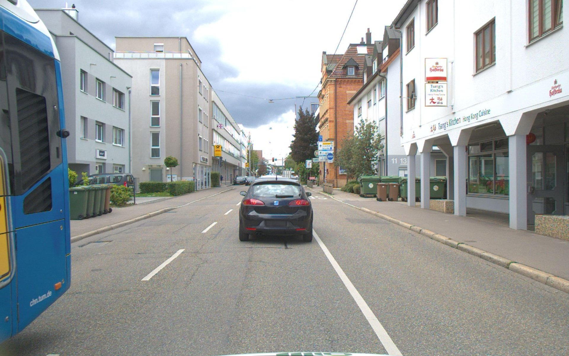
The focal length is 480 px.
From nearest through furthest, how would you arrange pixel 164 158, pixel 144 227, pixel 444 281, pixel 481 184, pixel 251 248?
pixel 444 281
pixel 251 248
pixel 144 227
pixel 481 184
pixel 164 158

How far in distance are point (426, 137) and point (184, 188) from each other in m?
21.8

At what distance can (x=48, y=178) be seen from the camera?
4355 mm

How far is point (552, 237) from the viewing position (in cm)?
1106

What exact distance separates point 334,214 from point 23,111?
52.6 ft

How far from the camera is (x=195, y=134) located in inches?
1783

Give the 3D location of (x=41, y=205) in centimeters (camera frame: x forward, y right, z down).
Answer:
(421, -218, 26)

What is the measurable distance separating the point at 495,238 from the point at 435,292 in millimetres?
5516

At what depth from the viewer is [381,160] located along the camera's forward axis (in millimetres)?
35897

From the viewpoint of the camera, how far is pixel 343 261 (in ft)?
28.2

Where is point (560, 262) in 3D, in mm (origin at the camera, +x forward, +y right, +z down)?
(7935, 4505, 1385)

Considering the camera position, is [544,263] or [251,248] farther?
[251,248]

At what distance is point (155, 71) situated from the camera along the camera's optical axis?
44.7 m

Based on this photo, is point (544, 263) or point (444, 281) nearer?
point (444, 281)

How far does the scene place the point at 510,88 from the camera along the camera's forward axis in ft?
42.8

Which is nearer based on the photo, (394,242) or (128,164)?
(394,242)

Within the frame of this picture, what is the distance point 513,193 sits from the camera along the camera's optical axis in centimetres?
1320

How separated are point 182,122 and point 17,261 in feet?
137

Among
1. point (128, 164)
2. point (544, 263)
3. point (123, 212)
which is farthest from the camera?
point (128, 164)

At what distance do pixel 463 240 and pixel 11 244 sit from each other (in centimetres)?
953

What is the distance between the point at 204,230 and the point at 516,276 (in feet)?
28.0

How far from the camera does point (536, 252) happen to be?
9.09 metres

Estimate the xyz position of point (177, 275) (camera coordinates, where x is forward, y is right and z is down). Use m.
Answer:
(7.35, -1.71, 1.47)
